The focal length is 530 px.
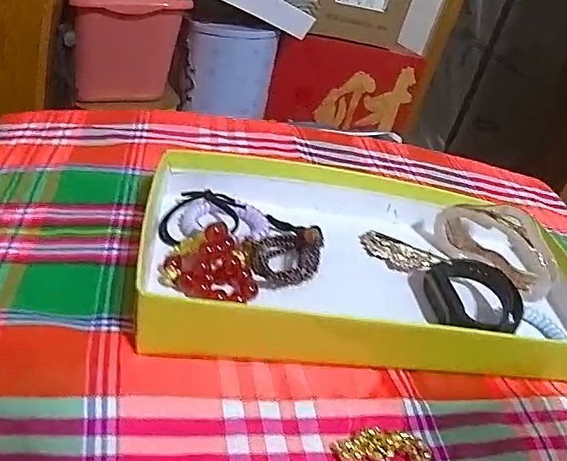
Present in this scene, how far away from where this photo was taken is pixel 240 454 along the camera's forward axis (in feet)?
0.62

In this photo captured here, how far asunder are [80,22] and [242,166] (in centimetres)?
70.5

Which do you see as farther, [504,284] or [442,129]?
[442,129]

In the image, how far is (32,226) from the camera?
11.58 inches

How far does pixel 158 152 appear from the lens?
404 millimetres

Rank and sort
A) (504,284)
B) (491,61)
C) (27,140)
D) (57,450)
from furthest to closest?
(491,61), (27,140), (504,284), (57,450)

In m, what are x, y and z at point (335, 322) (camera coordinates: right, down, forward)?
(0.023, 0.040, 0.225)

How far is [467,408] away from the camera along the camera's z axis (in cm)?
23.4

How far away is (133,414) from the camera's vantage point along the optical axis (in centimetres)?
19.6

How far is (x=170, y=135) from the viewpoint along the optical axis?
43.4 cm

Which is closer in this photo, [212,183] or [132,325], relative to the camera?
[132,325]

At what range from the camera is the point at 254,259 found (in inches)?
11.02

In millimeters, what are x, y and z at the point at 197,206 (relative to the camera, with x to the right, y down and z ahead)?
(-53, -16, 325)

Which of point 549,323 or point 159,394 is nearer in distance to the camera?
point 159,394

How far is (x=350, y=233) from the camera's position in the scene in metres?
0.35

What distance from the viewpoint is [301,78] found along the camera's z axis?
1194mm

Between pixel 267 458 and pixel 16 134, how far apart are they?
0.35 meters

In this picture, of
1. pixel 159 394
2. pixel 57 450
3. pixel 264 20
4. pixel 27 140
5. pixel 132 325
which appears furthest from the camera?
pixel 264 20

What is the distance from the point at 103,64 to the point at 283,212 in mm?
715

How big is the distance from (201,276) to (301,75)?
100.8 centimetres

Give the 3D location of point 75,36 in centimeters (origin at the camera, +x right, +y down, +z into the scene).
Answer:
(-34.3, -34.5, 79.3)

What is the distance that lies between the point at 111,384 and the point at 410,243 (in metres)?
0.23

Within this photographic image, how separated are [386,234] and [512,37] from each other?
1.82m
